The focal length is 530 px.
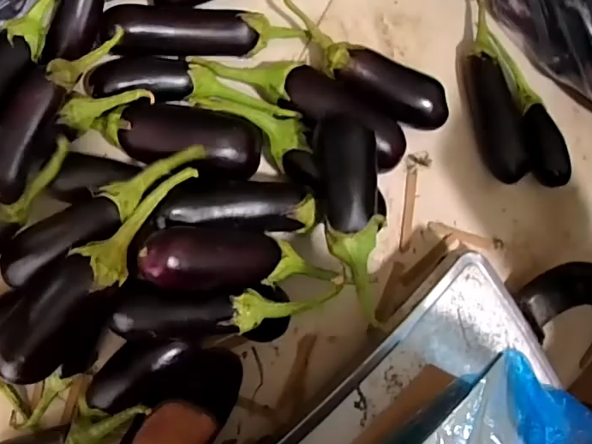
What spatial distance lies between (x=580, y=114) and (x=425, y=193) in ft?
1.046

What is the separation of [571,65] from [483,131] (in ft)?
0.597

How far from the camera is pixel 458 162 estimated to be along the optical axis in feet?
2.138

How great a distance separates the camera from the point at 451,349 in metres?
0.546

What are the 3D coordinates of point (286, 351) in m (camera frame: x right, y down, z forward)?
(-0.009, 0.147, 0.595)

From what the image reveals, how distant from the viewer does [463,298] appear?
546 mm

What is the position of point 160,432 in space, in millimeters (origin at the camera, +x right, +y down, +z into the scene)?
(-138, 222, 512)

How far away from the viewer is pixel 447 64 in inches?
25.88

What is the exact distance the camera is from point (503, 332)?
1.824 ft

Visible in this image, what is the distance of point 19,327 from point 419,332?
0.405 m

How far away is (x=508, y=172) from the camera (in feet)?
2.052

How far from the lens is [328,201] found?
0.504 m

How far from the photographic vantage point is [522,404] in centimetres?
31.2

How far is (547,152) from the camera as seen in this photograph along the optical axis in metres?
0.629

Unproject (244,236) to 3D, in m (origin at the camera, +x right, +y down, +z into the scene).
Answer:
(-0.050, 0.014, 0.511)
